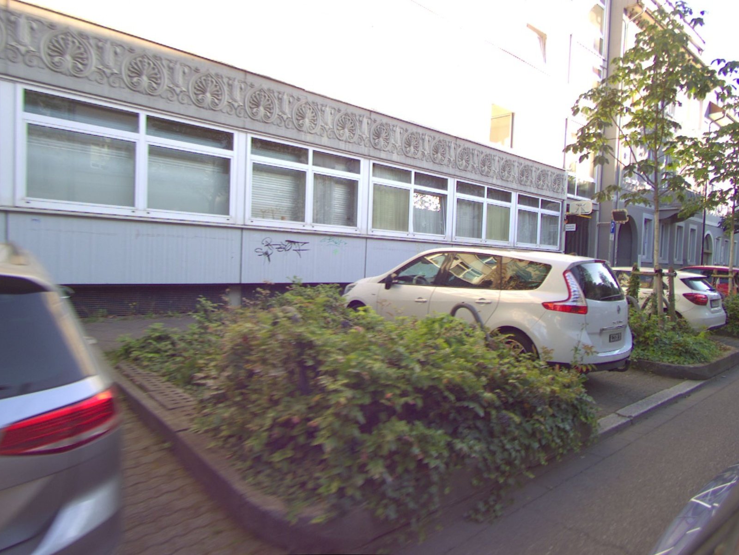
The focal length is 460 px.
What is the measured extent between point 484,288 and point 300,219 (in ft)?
18.2

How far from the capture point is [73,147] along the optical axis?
7392mm

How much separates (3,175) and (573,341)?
821cm

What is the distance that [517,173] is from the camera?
15.8 meters

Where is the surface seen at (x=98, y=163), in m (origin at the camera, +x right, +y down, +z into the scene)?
(-4.70, -1.89, 7.62)

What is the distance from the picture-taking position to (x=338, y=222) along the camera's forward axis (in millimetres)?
11213

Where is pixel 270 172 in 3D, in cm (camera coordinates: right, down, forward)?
(-217, -221, 989)

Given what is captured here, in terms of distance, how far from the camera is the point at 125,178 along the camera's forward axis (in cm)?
792

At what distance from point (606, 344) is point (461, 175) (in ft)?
30.2

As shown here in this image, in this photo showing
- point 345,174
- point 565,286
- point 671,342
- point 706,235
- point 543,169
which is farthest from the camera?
point 706,235

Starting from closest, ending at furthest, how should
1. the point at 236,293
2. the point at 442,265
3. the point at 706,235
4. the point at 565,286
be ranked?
the point at 565,286 < the point at 442,265 < the point at 236,293 < the point at 706,235

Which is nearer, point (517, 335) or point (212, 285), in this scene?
point (517, 335)

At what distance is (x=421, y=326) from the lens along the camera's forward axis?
5.54 m

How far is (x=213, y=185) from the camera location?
29.4ft

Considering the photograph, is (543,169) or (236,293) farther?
(543,169)

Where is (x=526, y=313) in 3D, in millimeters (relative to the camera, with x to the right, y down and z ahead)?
(1841, 412, 5560)

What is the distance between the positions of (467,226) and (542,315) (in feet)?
30.9

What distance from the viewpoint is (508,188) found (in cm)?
1556

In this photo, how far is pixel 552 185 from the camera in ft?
57.1

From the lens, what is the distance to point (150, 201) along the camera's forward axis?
26.9 feet

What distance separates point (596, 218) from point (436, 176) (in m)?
11.4

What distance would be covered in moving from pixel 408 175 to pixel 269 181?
4320mm
